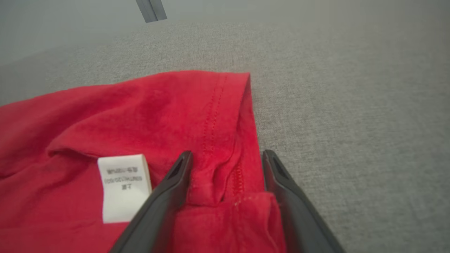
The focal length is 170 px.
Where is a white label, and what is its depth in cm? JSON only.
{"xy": [124, 169], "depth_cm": 7.8}
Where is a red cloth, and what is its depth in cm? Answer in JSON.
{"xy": [163, 114], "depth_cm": 10.4}
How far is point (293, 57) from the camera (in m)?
0.143
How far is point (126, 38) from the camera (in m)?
0.233
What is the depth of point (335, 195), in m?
0.081
